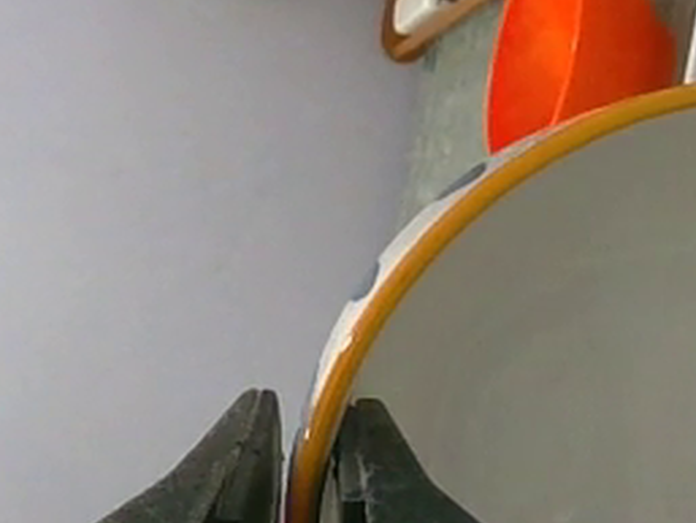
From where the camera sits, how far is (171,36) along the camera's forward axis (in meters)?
0.93

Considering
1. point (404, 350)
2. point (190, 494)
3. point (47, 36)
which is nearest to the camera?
point (190, 494)

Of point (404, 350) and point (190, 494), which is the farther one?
point (404, 350)

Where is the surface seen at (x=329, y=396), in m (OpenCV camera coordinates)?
(-0.002, 0.017, 0.135)

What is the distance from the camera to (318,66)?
954mm

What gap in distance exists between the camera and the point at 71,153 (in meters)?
0.93

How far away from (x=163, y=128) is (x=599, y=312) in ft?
2.69

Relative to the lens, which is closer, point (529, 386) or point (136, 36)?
point (529, 386)

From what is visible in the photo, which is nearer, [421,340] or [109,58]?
[421,340]

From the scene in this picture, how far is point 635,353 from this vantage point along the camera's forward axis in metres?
0.16

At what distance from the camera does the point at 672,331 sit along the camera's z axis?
154 mm

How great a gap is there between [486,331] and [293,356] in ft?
2.72

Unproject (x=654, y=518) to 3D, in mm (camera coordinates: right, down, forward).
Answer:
(46, 39, 160)

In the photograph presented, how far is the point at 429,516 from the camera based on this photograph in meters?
0.10

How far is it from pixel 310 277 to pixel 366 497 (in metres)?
0.87

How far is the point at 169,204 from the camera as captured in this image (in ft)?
3.11

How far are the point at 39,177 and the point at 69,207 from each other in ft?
0.12

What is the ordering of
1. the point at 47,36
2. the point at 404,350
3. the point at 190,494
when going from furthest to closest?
1. the point at 47,36
2. the point at 404,350
3. the point at 190,494

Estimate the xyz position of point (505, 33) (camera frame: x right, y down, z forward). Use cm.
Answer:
(7.5, -10.9, 51.1)

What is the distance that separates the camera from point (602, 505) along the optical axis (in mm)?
160

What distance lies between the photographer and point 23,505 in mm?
951

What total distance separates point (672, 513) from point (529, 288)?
0.04 metres

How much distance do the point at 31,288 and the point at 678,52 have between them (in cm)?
65.4
